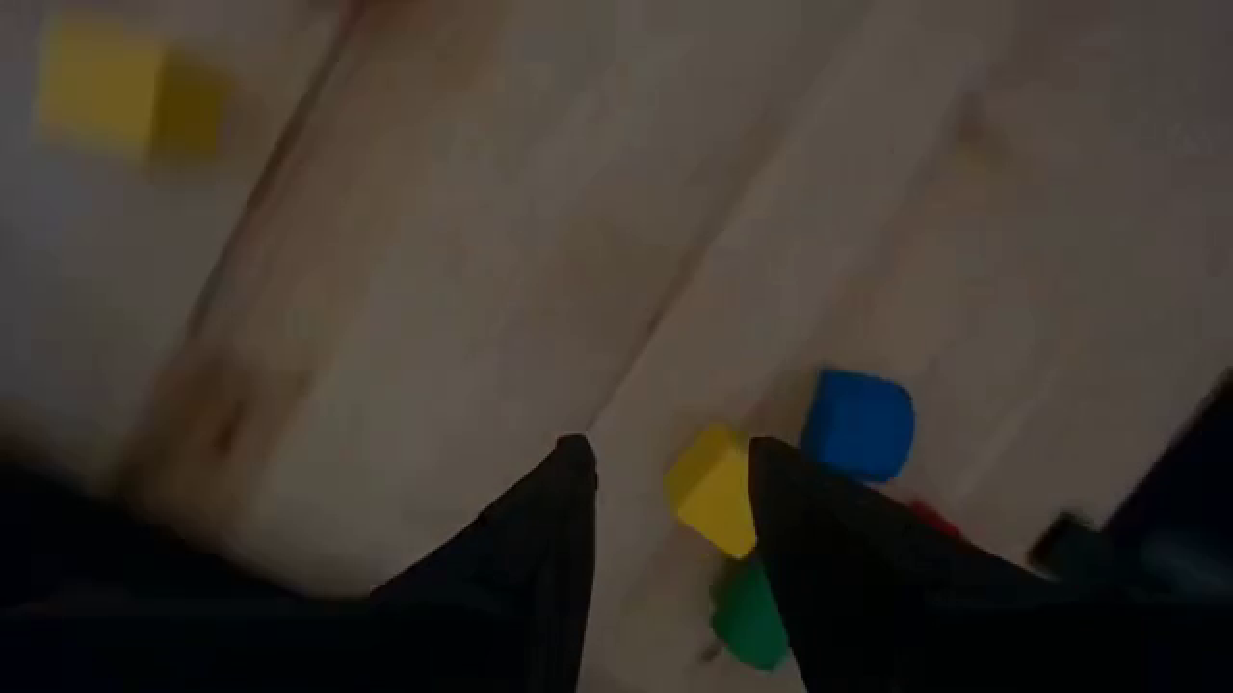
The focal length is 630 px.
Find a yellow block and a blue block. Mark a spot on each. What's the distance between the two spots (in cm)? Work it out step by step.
Yellow block: at (708, 474), depth ≈ 20.9 cm
Blue block: at (862, 420), depth ≈ 21.1 cm
Gap in the image plane ≈ 5.6 cm
Depth gap = 21.1 - 20.9 = 0.2 cm
Straight-line distance = √(gap in the image plane² + depth gap²) = √(5.6² + 0.2²) = 5.6 cm
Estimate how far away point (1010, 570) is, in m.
0.061
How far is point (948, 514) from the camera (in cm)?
24.8
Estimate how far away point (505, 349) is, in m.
0.222
